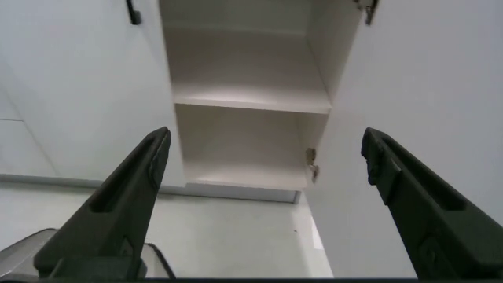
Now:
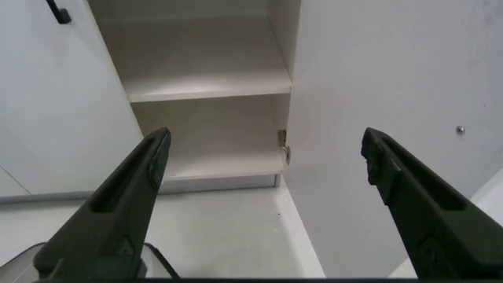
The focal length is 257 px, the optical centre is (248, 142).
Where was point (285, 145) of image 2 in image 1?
[313, 163]
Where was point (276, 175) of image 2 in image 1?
[296, 192]
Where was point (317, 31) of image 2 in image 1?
[370, 61]
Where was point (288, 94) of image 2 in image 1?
[326, 115]
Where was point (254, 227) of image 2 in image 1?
[269, 241]
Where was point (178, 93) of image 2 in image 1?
[222, 100]
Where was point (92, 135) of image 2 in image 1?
[132, 129]
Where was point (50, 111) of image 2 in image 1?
[99, 101]
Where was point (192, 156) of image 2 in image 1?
[217, 162]
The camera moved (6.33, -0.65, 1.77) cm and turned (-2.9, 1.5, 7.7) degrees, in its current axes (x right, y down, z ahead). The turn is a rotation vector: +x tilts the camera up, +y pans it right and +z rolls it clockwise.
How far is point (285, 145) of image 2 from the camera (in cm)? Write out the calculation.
Match in image 1: (313, 163)
Lens distortion: small
Without the rotation = (313, 163) rotated by (2.9, -1.5, -7.7) degrees = (307, 142)
Disparity in x = 307 - 285 = 22 px
Pixels from centre = 307 - 248 = 59 px
Depth = (focal length * move right - pixels from centre * move ahead) / disparity = (257 * 6.33 - 59 * 1.77) / 22 = (1626.81 - 104.43) / 22 = 1522.38 / 22 = 69.2 cm
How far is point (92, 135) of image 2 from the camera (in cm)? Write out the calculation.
Match in image 1: (132, 129)
Lens distortion: small
Without the rotation = (132, 129) rotated by (2.9, -1.5, -7.7) degrees = (122, 132)
Disparity in x = 122 - 92 = 30 px
Pixels from centre = 122 - 248 = -126 px
Depth = (focal length * move right - pixels from centre * move ahead) / disparity = (257 * 6.33 - (-126) * 1.77) / 30 = (1626.81 - (-223.02)) / 30 = 1849.83 / 30 = 61.7 cm
